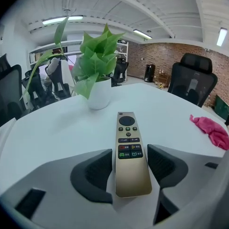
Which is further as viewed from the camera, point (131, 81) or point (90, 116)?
point (131, 81)

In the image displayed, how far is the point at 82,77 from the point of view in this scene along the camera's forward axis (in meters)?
0.175

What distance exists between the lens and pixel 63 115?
206mm

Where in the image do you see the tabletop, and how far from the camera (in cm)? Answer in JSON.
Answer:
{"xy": [174, 108], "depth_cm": 19.9}

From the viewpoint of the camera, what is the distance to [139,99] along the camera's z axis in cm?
25.9

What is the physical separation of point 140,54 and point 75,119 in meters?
5.307

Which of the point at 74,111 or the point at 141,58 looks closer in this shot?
the point at 74,111

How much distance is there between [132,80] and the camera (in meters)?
3.838

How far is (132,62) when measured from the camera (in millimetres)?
4149

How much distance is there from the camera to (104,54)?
0.140 meters

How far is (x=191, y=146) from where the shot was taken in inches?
3.49

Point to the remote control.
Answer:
[129, 143]

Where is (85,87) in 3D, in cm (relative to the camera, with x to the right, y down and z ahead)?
(-5.6, -4.9, 12.8)

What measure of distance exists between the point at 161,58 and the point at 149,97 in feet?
14.444

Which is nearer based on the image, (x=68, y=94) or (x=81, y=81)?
(x=81, y=81)

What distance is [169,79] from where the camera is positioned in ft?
8.908

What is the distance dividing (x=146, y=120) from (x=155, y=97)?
0.173m

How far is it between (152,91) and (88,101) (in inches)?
12.74

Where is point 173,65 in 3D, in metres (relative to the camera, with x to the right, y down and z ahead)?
(0.654, -0.575, 0.531)
